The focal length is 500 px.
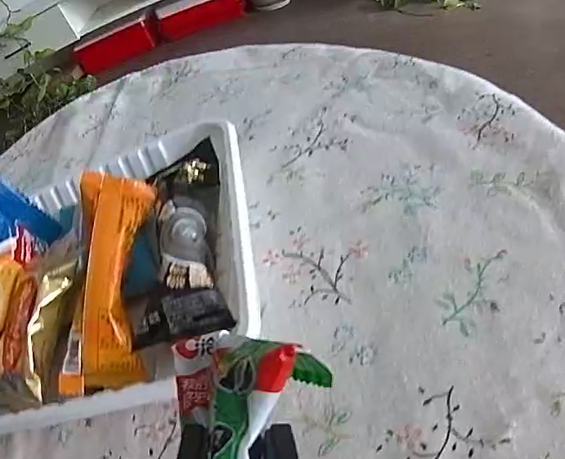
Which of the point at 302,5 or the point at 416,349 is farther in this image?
the point at 302,5

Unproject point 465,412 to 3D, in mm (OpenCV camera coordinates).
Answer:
(71, 66, 172)

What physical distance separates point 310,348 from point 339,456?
2.04 inches

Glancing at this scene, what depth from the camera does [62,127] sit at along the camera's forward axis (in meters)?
0.47

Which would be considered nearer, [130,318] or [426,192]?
[130,318]

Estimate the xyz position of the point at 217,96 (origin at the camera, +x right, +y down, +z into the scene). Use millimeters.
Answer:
(-53, -114, 412)

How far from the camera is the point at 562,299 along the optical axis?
0.629 feet

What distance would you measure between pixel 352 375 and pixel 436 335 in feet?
0.13

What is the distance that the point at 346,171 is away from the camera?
292mm

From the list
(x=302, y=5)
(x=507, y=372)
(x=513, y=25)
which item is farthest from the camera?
(x=302, y=5)

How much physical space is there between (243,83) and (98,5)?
1.87 meters

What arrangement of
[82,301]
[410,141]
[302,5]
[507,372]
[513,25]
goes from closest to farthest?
[507,372] → [82,301] → [410,141] → [513,25] → [302,5]

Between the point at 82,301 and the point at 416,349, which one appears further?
the point at 82,301

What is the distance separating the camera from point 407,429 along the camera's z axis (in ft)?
0.57

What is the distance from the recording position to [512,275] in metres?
0.21

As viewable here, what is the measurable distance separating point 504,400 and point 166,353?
149mm

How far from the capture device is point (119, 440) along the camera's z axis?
20.6 cm

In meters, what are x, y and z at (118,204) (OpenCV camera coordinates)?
(-0.083, -0.014, 0.247)

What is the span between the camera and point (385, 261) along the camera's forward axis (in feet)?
0.77

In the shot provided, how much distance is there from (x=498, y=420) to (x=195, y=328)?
13.1cm

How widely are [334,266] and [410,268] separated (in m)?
0.04

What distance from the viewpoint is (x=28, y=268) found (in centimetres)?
24.8

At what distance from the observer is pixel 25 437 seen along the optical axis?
22.1 cm
